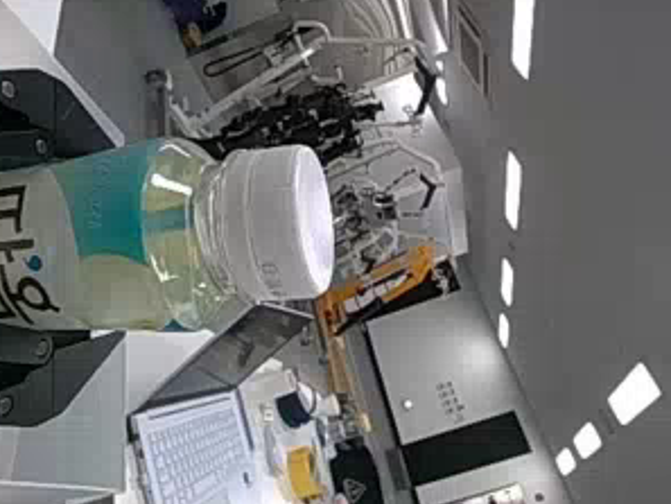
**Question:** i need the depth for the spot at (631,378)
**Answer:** Around 400.4 centimetres

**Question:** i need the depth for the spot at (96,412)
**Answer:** Around 34.3 centimetres

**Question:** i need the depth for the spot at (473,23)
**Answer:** Around 474.3 centimetres

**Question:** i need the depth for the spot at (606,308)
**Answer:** Around 410.7 centimetres

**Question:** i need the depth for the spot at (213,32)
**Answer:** Around 462.4 centimetres

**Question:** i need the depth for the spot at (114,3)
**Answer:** Around 319.1 centimetres

